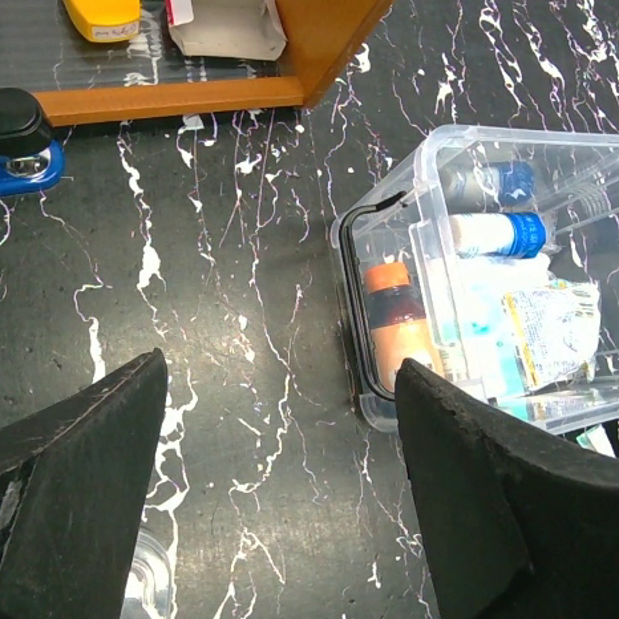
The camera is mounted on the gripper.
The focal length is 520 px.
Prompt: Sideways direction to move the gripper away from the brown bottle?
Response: left

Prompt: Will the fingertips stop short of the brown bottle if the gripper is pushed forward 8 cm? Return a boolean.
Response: true

